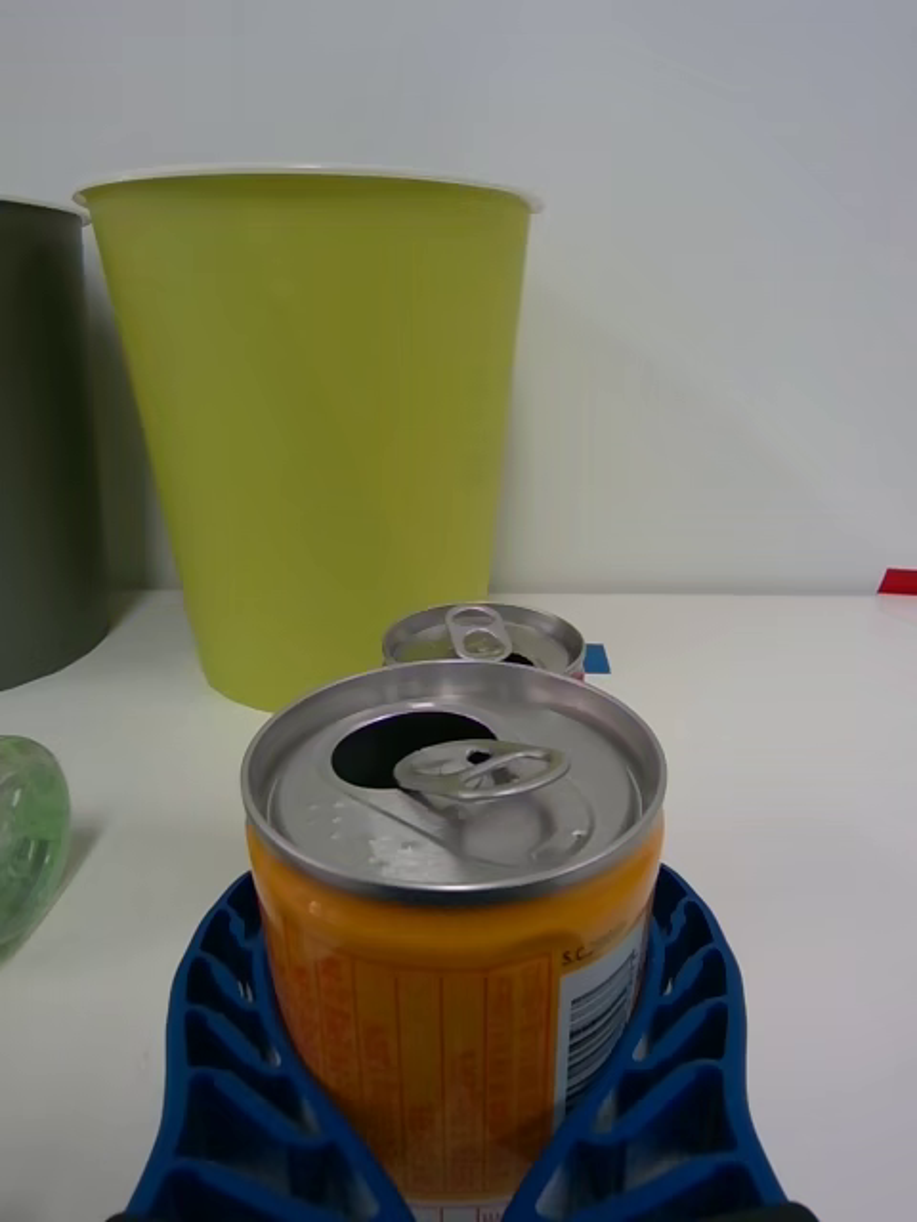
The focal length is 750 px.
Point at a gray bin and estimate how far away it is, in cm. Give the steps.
Position in the image: (52, 596)
Edges: (54, 209), (54, 669)
Size in pixels = 669 − 209 = 460 px
Physical size ≈ 22.8 cm
Distance from the camera = focal length × physical size ÷ size in pixels = 750 × 22.8 ÷ 460 = 37.2 cm
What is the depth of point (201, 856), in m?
0.271
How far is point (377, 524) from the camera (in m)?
0.327
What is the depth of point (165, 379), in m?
0.307
